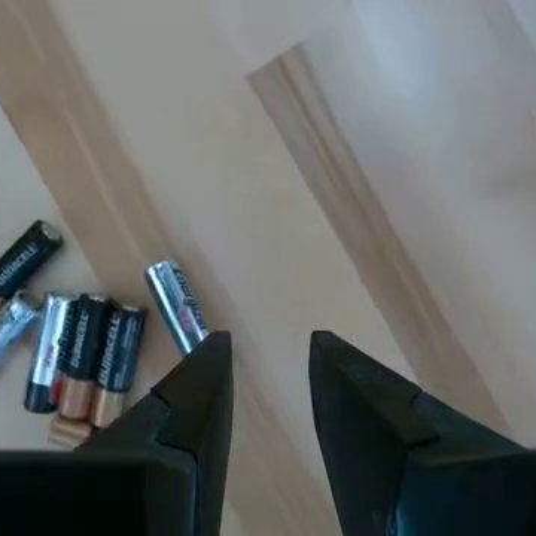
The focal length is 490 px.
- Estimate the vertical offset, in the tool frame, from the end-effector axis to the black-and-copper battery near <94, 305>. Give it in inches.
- Down by 0.8 in.
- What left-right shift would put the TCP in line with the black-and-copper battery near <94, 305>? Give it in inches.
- Left by 2.3 in.
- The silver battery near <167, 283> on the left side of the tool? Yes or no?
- Yes.
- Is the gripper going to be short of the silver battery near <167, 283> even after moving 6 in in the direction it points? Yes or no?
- No.
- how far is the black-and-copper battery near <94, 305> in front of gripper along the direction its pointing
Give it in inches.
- Approx. 2.9 in.
